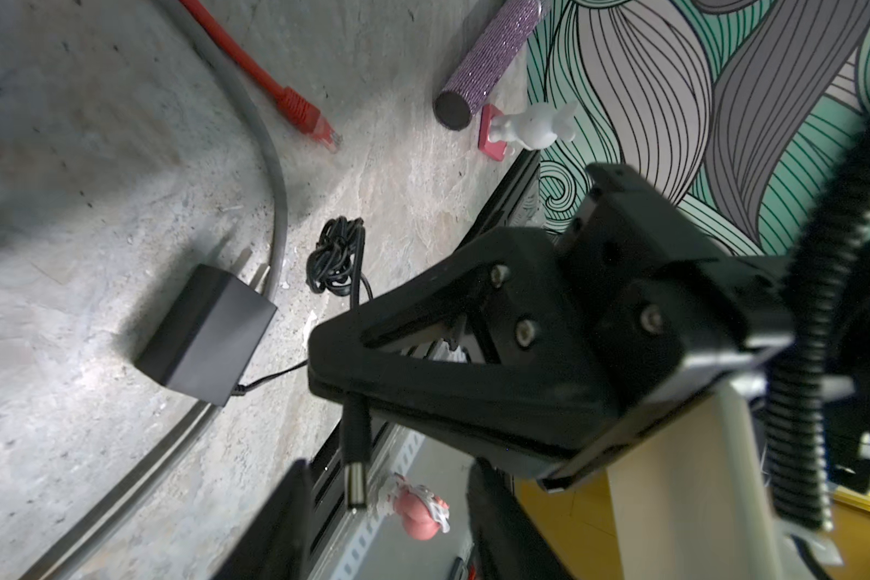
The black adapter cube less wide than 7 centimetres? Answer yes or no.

Yes

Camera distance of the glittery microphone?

Roughly 30.6 centimetres

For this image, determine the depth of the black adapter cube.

Roughly 15.2 centimetres

